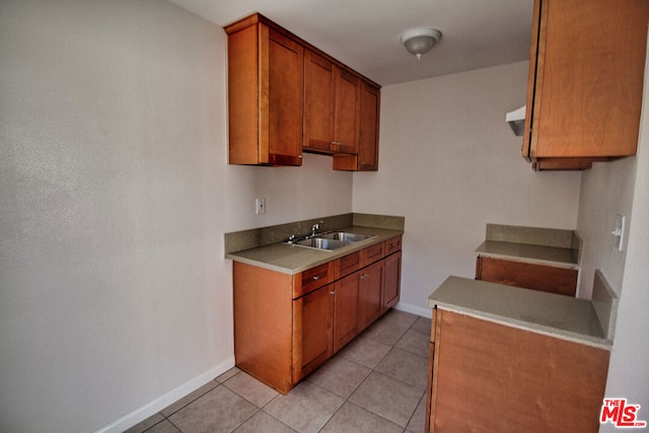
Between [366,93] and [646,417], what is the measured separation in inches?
112

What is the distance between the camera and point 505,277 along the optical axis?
7.56ft

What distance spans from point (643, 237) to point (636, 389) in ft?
1.70

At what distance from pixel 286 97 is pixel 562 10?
151cm

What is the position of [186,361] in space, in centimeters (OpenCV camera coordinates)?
(-89, 93, 204)

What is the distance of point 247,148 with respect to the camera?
2.07 metres

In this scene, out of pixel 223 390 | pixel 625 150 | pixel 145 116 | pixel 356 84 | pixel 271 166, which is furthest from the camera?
pixel 356 84

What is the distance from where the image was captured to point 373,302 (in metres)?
2.91

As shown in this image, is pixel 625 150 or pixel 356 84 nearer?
pixel 625 150

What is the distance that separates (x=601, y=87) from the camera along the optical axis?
109cm

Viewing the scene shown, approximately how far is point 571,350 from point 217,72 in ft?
7.65

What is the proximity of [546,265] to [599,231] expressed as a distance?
721mm

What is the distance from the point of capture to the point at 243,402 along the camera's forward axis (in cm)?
200

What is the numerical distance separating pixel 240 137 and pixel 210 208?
1.68 ft

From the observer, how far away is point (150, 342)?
184 cm

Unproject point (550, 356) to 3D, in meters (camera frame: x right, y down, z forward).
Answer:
(0.84, 0.52, 1.18)

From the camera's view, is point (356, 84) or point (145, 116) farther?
point (356, 84)

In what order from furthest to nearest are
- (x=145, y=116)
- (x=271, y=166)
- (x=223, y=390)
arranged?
1. (x=271, y=166)
2. (x=223, y=390)
3. (x=145, y=116)

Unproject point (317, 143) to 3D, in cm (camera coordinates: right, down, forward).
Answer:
(-5, -57, 250)

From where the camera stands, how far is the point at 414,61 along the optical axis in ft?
8.59

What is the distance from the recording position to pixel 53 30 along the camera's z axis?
4.57 feet

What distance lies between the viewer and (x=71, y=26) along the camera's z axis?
1443mm

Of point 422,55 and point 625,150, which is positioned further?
point 422,55
